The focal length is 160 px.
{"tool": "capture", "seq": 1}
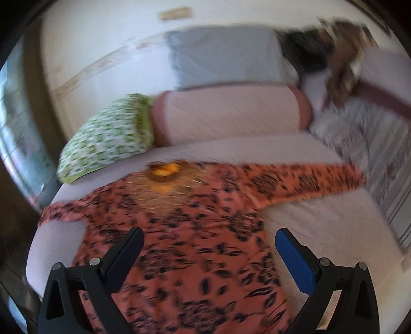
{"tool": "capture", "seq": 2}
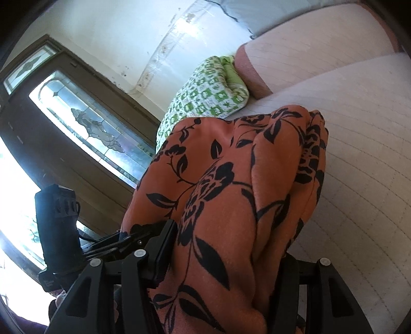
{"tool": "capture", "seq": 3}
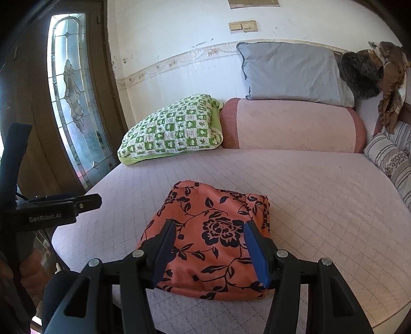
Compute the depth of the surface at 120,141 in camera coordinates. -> 115.0 cm
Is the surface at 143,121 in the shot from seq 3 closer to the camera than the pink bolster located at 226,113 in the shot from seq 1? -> no
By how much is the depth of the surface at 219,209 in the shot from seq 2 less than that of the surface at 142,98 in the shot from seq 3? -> 102.3 cm
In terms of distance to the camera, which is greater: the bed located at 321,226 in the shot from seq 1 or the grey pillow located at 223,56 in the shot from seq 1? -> the grey pillow
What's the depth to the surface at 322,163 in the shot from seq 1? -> 46.0 cm
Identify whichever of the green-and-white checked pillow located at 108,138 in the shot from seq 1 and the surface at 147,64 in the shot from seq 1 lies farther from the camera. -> the surface at 147,64 in the shot from seq 1
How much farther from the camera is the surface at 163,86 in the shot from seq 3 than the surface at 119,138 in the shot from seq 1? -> 45.2 cm
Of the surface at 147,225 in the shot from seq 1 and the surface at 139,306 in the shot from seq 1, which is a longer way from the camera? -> the surface at 147,225 in the shot from seq 1
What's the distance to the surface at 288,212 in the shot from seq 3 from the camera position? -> 33.9 cm
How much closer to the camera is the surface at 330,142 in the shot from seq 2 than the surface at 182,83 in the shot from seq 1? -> 46.7 cm
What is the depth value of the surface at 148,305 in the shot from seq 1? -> 20.3 cm
